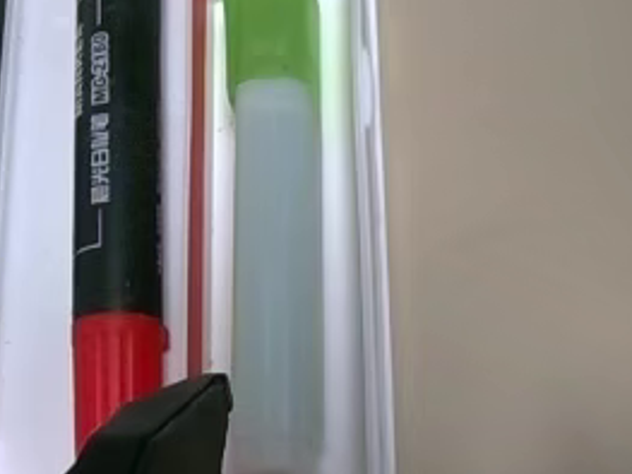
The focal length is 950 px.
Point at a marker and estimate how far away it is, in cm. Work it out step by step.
Location: (121, 340)
Edge pixels: (75, 186), (159, 186)
Size in pixels = 159 - 75 = 84 px
True size ~ 1.7 cm
Depth = focal length * true size / size in pixels = 950 * 1.7 / 84 = 19.2 cm
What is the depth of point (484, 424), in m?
0.192
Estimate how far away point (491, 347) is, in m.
0.196
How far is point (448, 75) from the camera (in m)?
0.215
